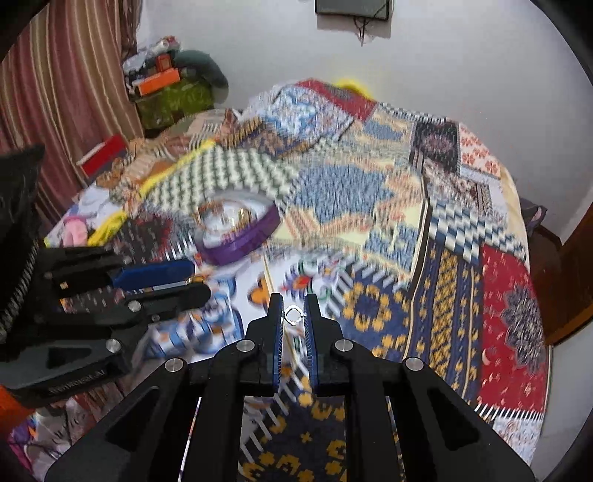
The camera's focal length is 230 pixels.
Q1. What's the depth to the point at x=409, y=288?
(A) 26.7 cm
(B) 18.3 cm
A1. (B)

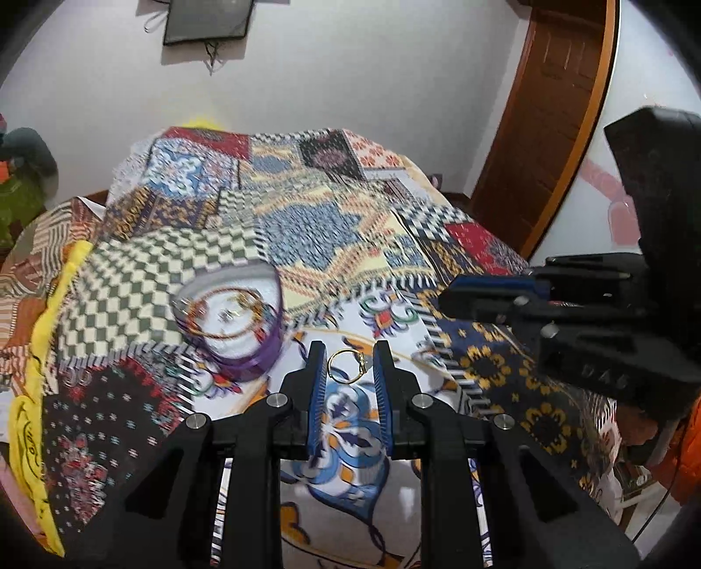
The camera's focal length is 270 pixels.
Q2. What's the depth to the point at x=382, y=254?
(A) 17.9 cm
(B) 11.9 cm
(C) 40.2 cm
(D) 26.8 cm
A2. (D)

